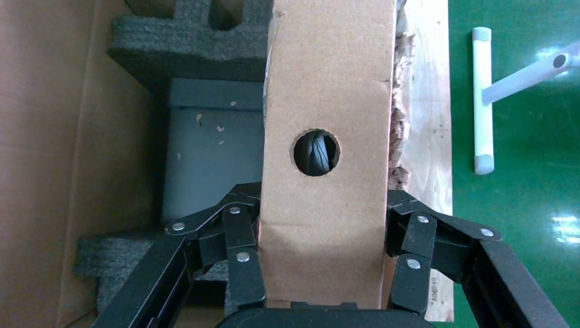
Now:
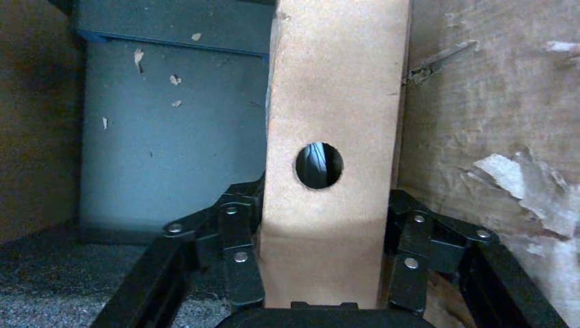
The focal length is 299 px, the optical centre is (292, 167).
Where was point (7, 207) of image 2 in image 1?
[124, 206]
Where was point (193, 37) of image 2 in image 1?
[231, 103]
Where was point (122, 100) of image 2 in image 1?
[189, 142]
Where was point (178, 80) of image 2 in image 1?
[222, 129]
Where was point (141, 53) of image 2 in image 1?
[200, 114]
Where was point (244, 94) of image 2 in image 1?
[262, 135]
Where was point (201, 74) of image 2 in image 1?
[236, 125]
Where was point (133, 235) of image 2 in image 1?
hidden
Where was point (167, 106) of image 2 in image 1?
[216, 145]
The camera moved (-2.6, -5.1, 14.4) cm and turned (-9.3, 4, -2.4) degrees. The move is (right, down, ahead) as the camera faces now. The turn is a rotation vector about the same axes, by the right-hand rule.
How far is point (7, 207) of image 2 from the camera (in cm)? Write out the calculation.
In image 1: (124, 206)
Lens distortion: small
Corrected for the turn = (124, 206) rotated by (9.3, -4, 2.4) degrees = (96, 150)
Disparity in x = 96 - 7 = 89 px
Pixels from centre = 96 - 292 = -196 px
Depth = (focal length * move right - pixels from centre * move ahead) / disparity = (299 * (-2.6) - (-196) * 14.4) / 89 = (-777.4 - (-2822.4)) / 89 = 2045 / 89 = 23.0 cm
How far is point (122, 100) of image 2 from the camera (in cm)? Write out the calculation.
In image 1: (189, 142)
Lens distortion: small
Corrected for the turn = (189, 142) rotated by (9.3, -4, 2.4) degrees = (164, 86)
Disparity in x = 164 - 122 = 42 px
Pixels from centre = 164 - 292 = -128 px
Depth = (focal length * move right - pixels from centre * move ahead) / disparity = (299 * (-2.6) - (-128) * 14.4) / 42 = (-777.4 - (-1843.2)) / 42 = 1065.8 / 42 = 25.4 cm
